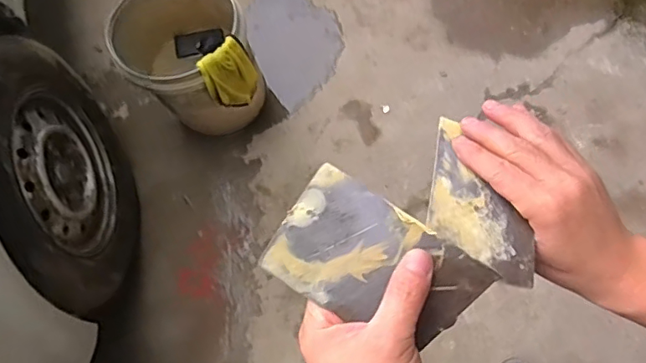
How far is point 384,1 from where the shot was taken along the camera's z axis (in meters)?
1.67

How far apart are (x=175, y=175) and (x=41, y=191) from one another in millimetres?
412

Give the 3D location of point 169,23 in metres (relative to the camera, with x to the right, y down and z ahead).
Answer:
(-0.387, -0.418, 1.460)

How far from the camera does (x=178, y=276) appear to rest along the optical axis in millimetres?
1442

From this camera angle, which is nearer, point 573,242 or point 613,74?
point 573,242

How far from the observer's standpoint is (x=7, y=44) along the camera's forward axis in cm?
116.7

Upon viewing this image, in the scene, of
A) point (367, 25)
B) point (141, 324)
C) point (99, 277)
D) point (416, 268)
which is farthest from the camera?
point (367, 25)

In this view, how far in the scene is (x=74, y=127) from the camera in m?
1.37

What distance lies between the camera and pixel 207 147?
158.9cm

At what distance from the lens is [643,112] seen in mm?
1415

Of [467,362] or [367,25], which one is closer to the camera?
[467,362]

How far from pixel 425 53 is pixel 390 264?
1393mm

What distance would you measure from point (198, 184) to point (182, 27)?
0.43 meters

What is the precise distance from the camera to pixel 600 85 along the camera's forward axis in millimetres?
1473

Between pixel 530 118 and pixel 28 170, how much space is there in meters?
1.08

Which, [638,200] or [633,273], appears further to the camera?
[638,200]

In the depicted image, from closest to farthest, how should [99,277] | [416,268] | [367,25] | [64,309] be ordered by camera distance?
[416,268]
[64,309]
[99,277]
[367,25]

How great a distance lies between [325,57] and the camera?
1707mm

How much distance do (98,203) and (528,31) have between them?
4.265 feet

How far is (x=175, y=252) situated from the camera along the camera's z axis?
4.870 feet

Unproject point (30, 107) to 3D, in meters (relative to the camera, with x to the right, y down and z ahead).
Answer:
(-0.597, -0.160, 1.234)

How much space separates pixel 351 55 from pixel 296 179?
1.397ft

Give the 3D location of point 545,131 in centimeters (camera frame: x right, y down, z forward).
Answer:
(15.3, -3.4, 34.1)
